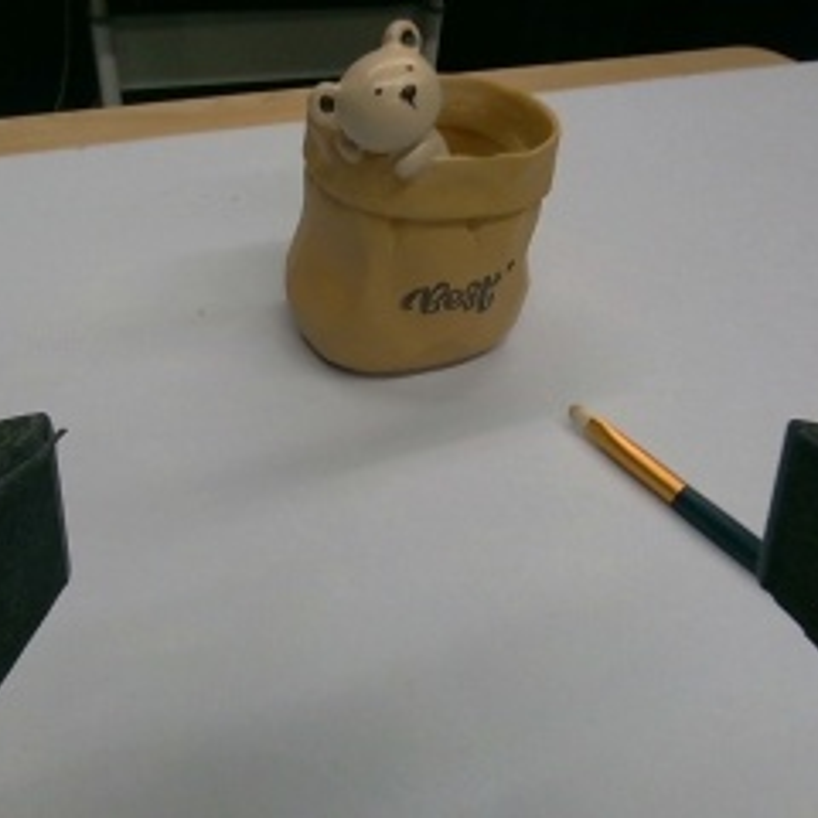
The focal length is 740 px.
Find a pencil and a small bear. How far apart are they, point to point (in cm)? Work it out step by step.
Pencil: pixel (662, 482), depth ~ 21.9 cm
Small bear: pixel (383, 107), depth ~ 18.7 cm
Difference across the image ~ 13.0 cm
Depth difference = 21.9 - 18.7 = 3.2 cm
Distance = sqrt(difference across the image**2 + depth difference**2) = sqrt(13.0**2 + 3.2**2) = 13.4 cm
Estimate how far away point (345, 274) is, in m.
0.231
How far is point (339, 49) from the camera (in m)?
1.710
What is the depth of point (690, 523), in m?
0.214
